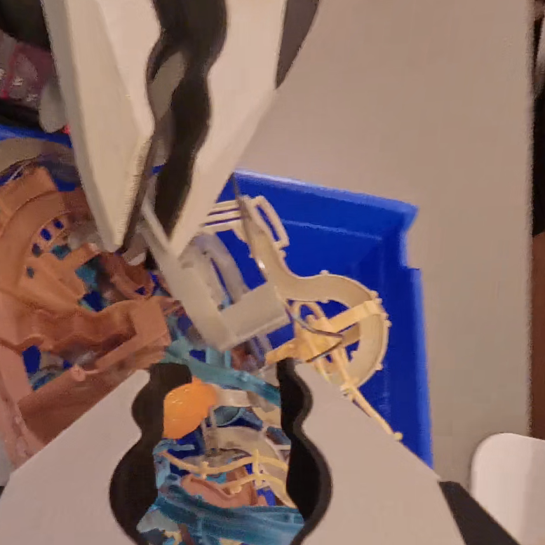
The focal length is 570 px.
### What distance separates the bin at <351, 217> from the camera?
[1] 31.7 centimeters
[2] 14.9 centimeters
1

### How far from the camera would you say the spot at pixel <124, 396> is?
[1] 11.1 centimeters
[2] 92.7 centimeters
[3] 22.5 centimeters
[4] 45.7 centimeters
1

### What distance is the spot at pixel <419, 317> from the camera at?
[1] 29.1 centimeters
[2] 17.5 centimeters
1

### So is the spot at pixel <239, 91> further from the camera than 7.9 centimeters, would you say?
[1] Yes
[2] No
1

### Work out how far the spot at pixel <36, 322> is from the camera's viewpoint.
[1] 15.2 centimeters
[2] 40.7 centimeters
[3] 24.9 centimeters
1

